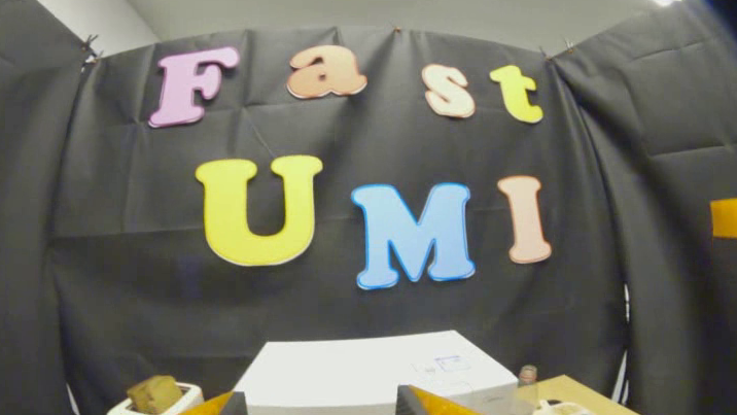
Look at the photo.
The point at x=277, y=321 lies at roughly 0.80 m from the camera.
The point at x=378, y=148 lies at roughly 1.02 m from the camera.
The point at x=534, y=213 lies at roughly 1.06 m from the camera.
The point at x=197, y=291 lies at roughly 0.75 m from the camera.
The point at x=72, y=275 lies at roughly 0.63 m from the camera.
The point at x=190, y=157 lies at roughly 0.87 m from the camera.
